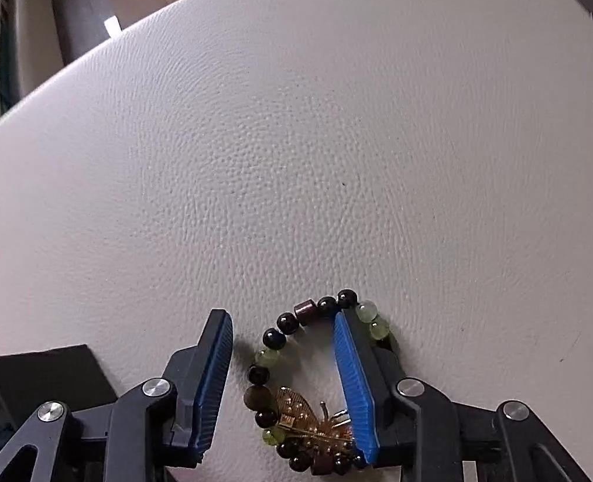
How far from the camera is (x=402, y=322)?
0.408ft

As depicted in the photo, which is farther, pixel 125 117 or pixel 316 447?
pixel 125 117

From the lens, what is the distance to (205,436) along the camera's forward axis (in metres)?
0.070

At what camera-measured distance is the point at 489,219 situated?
12.8cm

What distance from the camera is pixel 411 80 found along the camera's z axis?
13.7 cm

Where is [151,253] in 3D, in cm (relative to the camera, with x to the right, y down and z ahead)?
(-5.5, 0.5, 13.1)

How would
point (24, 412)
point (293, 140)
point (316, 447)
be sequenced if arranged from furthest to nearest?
point (293, 140), point (316, 447), point (24, 412)

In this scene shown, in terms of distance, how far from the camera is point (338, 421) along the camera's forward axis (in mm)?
118

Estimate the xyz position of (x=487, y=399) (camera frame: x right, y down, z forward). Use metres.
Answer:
(0.076, 0.063, 0.118)

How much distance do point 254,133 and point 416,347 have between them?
0.333 feet

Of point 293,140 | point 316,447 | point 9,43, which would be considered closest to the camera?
point 316,447

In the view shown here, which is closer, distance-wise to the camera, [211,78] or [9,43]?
[211,78]

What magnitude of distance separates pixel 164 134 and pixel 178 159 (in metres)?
0.014

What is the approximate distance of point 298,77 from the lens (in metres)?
0.139

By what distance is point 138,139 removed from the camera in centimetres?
13.8

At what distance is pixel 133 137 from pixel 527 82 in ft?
0.604

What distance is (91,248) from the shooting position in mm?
132

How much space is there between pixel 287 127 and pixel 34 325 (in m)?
0.141

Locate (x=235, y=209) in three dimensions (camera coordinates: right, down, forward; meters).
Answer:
(-0.023, -0.012, 0.132)

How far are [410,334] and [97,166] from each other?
0.144 metres

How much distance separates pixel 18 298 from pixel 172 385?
0.113 meters

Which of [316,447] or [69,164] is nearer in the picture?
[316,447]

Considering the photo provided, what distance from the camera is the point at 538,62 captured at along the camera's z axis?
0.136 m
